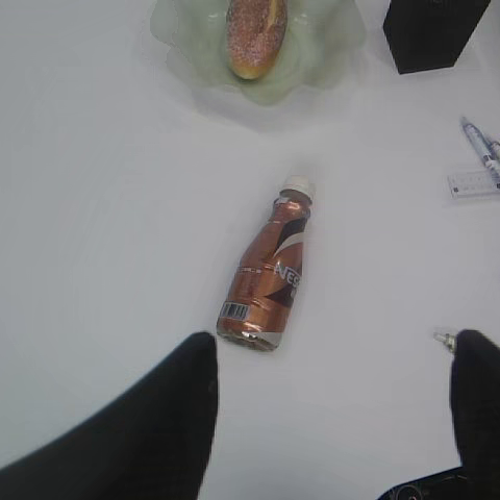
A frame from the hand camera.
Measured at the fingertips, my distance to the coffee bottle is 32.2 cm.
